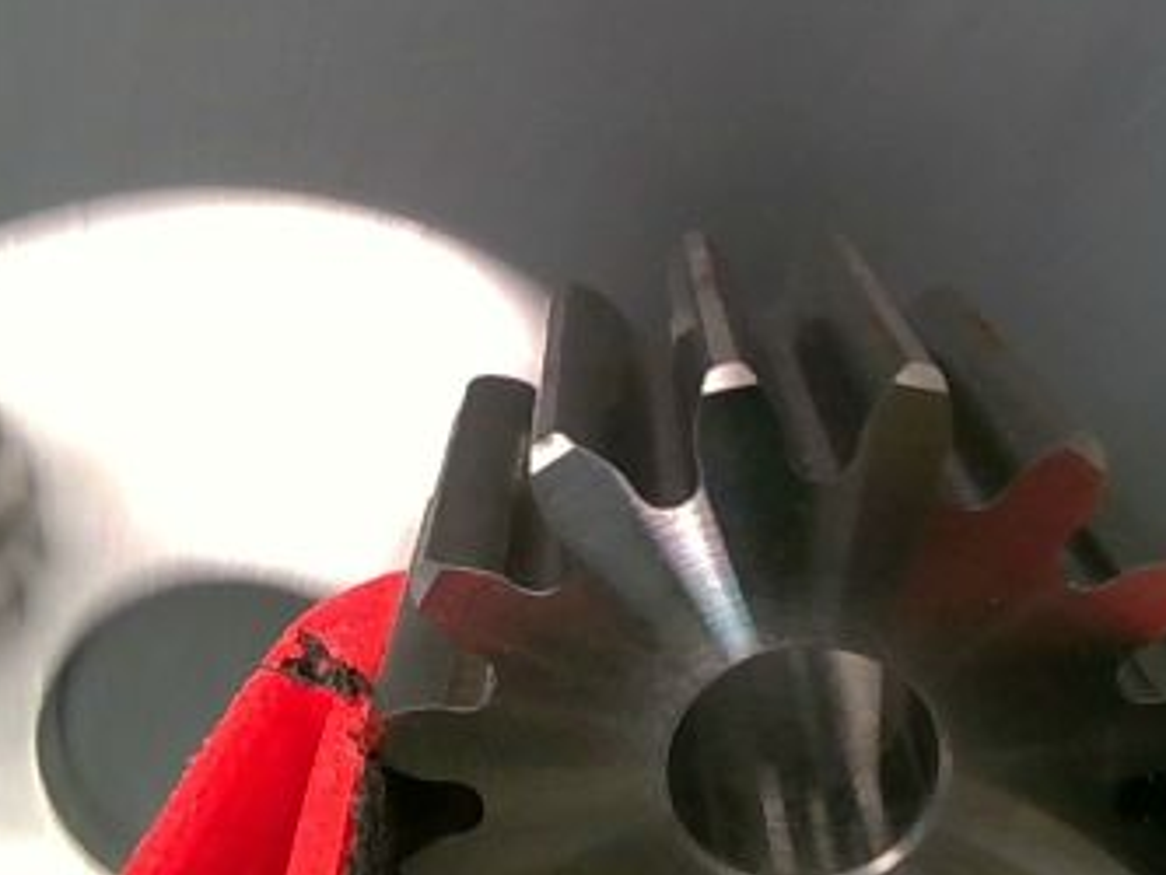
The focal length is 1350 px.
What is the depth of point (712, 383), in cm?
7.3
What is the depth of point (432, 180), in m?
0.17
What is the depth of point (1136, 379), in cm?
18.9
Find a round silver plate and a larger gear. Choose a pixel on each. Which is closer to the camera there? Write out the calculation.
Round silver plate: at (229, 369), depth ≈ 16.9 cm
Larger gear: at (779, 656), depth ≈ 8.2 cm
Comparison: 8.2 < 16.9
Closer: larger gear
